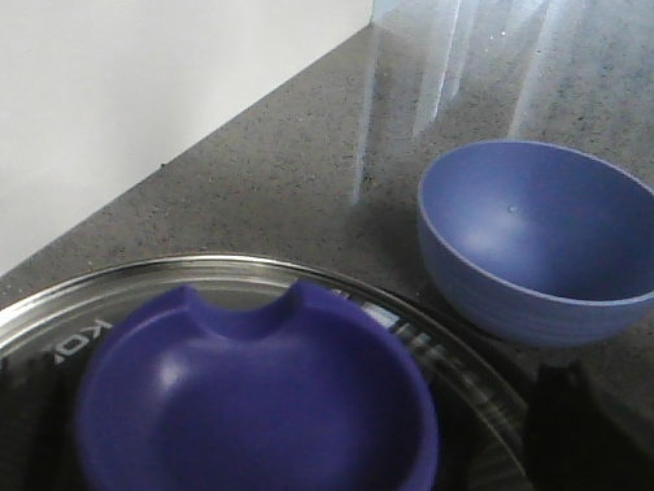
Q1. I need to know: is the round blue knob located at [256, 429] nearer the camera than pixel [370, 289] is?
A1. Yes.

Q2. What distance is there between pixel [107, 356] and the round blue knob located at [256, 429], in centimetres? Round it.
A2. Just about 3 centimetres.

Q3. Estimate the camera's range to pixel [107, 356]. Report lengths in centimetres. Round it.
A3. I'd say 11 centimetres.

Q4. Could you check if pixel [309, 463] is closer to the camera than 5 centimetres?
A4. No.

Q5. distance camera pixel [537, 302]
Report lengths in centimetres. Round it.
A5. 32 centimetres, roughly.

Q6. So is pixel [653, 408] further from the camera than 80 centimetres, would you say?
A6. No.

